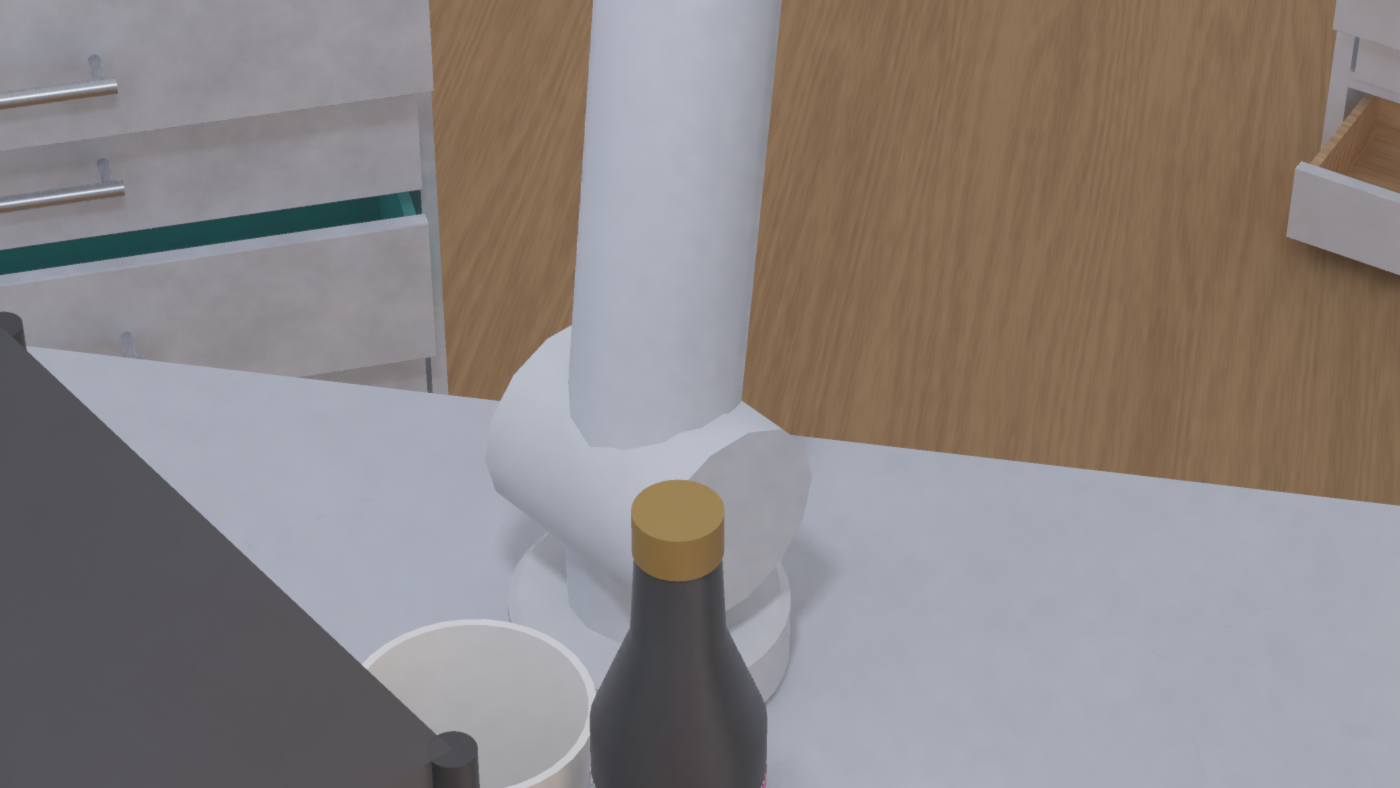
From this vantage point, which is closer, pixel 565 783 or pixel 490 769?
pixel 565 783

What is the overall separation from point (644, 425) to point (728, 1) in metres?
0.179

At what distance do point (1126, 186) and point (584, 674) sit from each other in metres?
1.874

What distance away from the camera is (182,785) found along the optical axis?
93.6 centimetres

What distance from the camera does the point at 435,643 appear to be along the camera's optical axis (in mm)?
1276

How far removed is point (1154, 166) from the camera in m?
3.085

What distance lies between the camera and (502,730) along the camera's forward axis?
4.262ft

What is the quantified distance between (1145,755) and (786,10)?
6.425 feet

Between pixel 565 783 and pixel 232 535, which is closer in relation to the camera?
pixel 565 783

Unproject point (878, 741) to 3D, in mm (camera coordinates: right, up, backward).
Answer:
(69, -135, -1384)

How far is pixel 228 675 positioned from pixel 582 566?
405mm

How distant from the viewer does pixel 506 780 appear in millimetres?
1311

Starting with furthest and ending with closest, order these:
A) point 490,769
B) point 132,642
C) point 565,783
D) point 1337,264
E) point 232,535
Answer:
point 1337,264, point 232,535, point 490,769, point 565,783, point 132,642

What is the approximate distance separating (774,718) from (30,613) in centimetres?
46.5

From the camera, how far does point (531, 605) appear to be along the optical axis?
4.567 feet

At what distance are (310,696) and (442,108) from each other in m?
2.217

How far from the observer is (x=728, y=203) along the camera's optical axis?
4.129 feet

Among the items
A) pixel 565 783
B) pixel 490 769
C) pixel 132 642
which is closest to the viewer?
pixel 132 642

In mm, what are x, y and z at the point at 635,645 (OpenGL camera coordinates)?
(-21, -82, -1166)

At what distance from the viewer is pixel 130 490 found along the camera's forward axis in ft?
3.368

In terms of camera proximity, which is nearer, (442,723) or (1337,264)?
(442,723)

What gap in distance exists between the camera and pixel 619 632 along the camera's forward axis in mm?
1373

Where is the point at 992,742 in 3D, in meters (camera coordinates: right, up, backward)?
(0.114, -0.136, -1.384)
